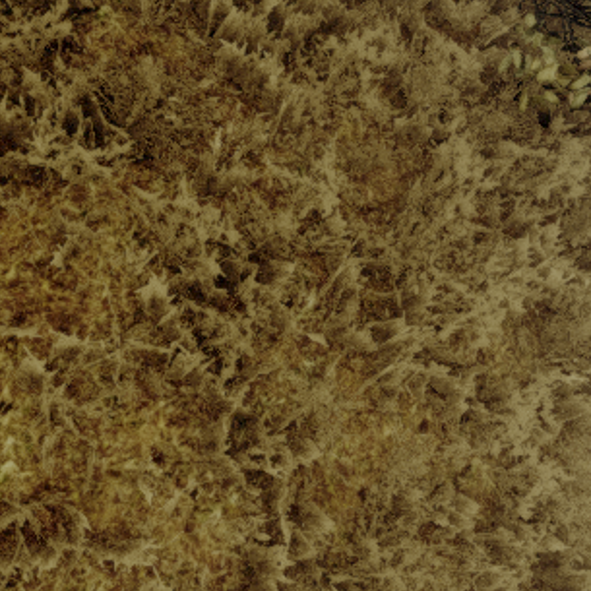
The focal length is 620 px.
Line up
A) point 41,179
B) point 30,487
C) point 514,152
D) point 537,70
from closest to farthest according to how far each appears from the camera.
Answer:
point 30,487
point 41,179
point 537,70
point 514,152

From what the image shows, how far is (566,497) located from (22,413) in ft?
9.75

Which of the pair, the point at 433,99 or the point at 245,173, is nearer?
the point at 245,173

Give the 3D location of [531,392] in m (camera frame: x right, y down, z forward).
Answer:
(1.47, 0.58, 3.82)

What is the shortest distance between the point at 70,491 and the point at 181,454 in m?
0.49

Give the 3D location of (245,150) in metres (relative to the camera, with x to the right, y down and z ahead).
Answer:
(-0.28, -0.85, 3.56)

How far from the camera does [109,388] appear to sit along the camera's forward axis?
10.4 feet

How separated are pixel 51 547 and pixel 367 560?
4.49 feet

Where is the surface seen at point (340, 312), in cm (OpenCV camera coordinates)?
(28, 8, 379)

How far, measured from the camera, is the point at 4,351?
3.16m

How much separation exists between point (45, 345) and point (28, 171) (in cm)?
90

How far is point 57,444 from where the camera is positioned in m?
3.17

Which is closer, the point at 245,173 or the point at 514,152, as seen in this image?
the point at 245,173

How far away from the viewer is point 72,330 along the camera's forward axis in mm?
3275

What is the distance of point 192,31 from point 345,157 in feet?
4.09

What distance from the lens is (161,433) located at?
10.9ft

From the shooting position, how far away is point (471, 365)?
404 centimetres

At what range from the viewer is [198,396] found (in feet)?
11.2

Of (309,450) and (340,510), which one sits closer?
(309,450)

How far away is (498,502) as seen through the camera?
3901 millimetres

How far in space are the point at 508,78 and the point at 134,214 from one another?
117 inches

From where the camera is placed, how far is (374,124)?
4.17 meters

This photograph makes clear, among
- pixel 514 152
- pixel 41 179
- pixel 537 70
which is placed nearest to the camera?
pixel 41 179
